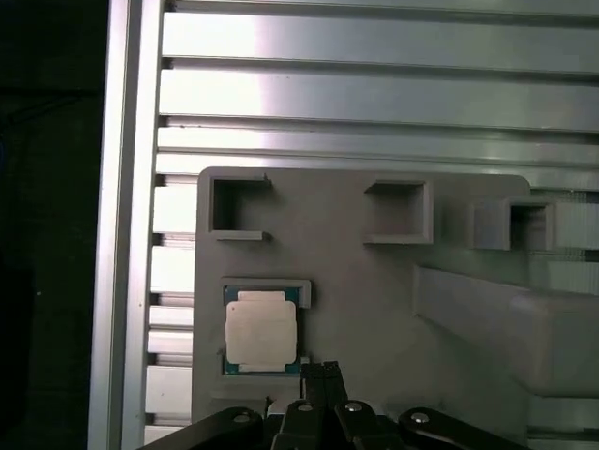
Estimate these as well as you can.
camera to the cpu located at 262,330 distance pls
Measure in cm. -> 23.2 cm
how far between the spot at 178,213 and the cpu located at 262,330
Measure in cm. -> 9.6 cm
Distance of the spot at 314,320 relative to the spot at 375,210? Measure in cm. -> 8.2 cm
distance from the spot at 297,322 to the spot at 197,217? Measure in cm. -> 9.4 cm
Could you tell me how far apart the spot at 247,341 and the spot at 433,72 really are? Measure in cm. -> 21.7 cm
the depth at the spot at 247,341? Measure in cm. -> 23.2 cm
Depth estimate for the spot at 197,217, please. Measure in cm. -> 25.2 cm
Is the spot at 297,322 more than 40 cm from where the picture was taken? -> No
